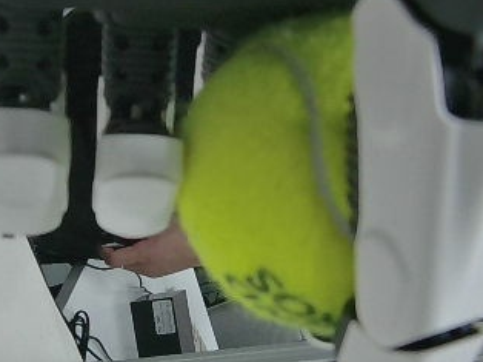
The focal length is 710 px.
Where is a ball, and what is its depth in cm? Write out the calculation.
Position in the image: (265, 213)
Edge pixels: (264, 318), (268, 29)
Span in the image = sqrt((268 - 264)^2 + (318 - 29)^2) = 289 px
Physical span ≈ 4.7 cm
Depth = focal length * physical span / span in the image = 710 * 4.7 / 289 = 11.5 cm
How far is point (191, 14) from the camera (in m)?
0.101
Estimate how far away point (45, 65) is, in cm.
12.6
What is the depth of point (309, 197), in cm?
10.6
